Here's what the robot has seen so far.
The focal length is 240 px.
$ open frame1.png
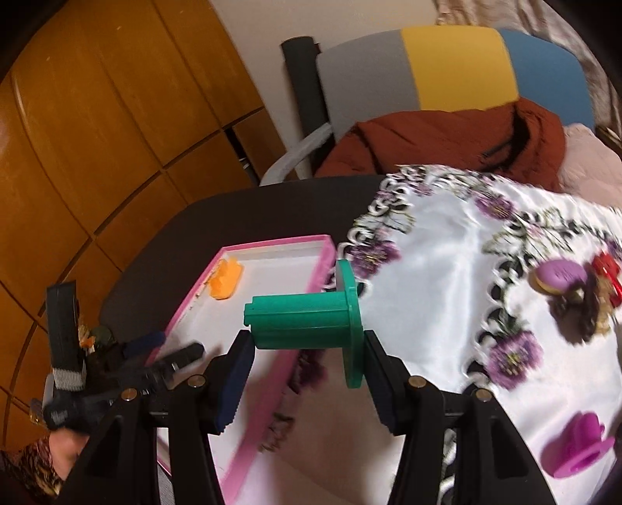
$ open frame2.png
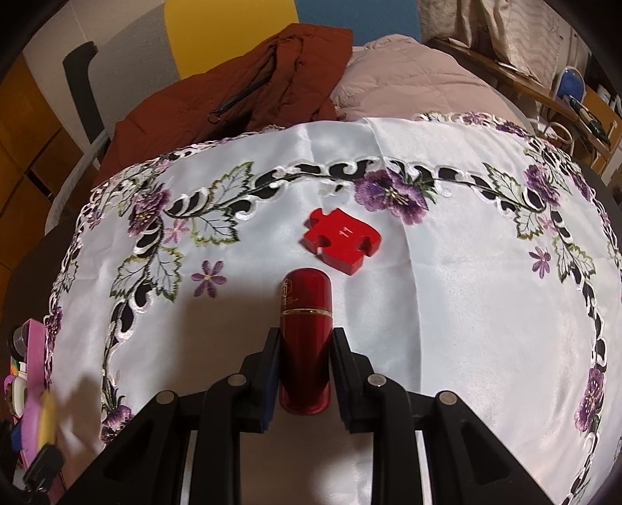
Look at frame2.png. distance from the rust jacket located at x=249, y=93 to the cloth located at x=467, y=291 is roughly 50.7 cm
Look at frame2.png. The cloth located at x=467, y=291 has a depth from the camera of 12.9 cm.
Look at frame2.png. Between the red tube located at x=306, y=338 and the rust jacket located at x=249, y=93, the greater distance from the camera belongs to the rust jacket.
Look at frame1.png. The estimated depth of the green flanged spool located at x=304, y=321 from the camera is 11.4 cm.
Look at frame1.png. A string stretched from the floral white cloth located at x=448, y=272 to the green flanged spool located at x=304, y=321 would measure 17.7 cm.
